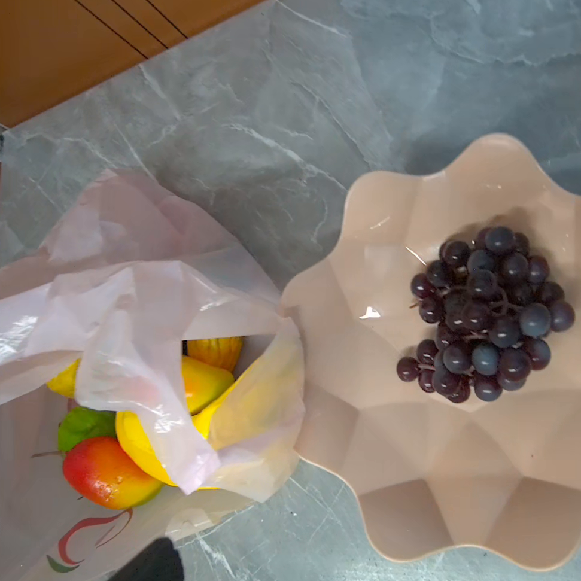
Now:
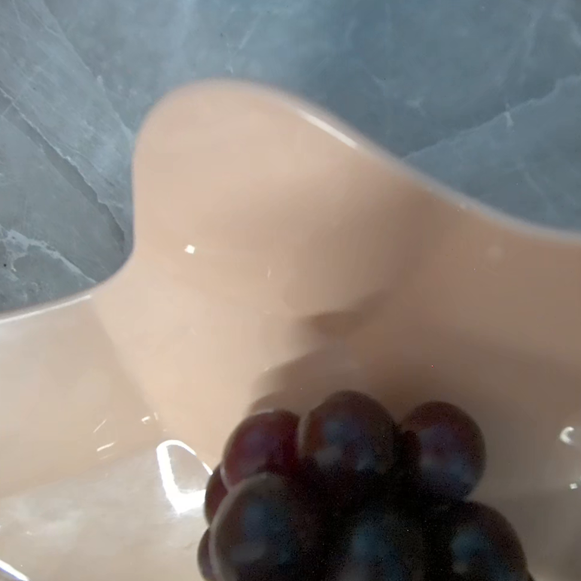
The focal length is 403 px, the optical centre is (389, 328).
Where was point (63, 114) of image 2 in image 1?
[356, 121]
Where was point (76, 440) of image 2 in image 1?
[368, 233]
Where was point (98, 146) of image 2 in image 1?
[371, 138]
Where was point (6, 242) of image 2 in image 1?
[304, 169]
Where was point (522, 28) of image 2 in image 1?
[559, 134]
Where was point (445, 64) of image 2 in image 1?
[530, 140]
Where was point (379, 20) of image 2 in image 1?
[509, 119]
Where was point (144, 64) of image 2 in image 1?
[405, 111]
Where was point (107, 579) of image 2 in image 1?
[350, 299]
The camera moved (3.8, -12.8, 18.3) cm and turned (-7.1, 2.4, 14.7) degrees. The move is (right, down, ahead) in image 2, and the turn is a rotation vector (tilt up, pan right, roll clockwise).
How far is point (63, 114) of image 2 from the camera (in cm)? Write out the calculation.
In image 1: (356, 121)
Lens distortion: small, but non-square pixels can throw off triangulation
Estimated depth ~ 16.7 cm
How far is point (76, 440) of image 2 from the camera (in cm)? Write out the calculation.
In image 1: (368, 233)
Lens distortion: small, but non-square pixels can throw off triangulation
Estimated depth ~ 11.5 cm
